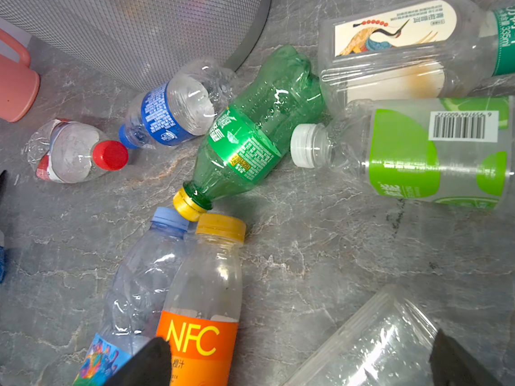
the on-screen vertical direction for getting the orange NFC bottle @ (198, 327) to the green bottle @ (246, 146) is up
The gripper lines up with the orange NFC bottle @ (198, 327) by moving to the left.
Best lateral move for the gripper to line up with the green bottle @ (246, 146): left.
